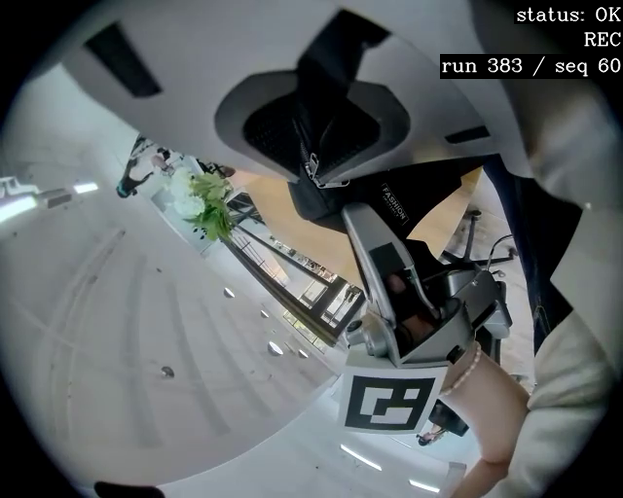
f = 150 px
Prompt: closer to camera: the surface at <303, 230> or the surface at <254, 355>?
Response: Should be the surface at <303, 230>.

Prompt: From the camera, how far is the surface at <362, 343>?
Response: About 4.6 inches from the camera.

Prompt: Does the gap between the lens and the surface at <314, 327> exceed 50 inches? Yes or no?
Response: No.

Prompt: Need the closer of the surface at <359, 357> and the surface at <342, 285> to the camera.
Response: It looks like the surface at <359, 357> is nearer.

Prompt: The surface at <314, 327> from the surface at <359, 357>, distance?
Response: Somewhere around 24.2 inches.

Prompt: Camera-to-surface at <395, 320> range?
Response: Roughly 3.2 inches.

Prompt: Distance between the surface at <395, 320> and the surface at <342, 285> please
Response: Looks like 27.6 inches.

